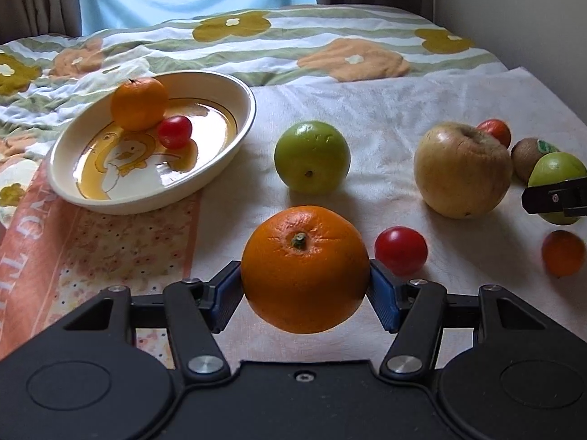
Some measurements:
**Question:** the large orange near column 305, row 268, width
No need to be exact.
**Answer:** roughly 5 cm

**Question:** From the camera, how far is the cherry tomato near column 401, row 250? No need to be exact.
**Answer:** roughly 19 cm

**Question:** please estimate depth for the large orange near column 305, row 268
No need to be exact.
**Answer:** roughly 12 cm

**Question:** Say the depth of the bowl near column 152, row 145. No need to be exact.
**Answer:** roughly 29 cm

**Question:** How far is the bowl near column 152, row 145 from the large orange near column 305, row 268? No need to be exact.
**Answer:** roughly 23 cm

